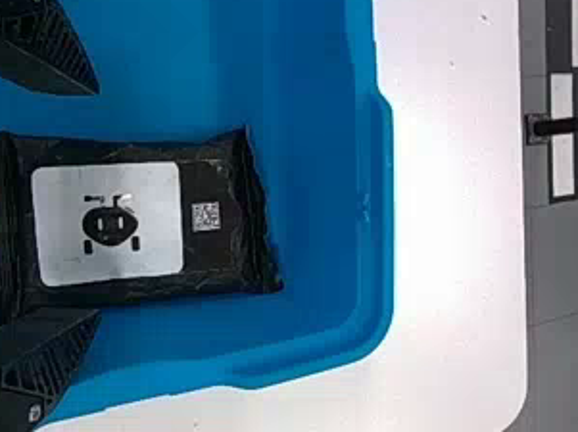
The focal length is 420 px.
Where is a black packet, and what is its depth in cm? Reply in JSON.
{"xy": [127, 225], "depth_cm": 20.7}
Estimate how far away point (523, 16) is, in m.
1.345
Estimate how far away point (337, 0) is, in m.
0.194
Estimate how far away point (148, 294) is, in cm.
21.9
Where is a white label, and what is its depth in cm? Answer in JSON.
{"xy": [106, 206], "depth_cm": 20.3}
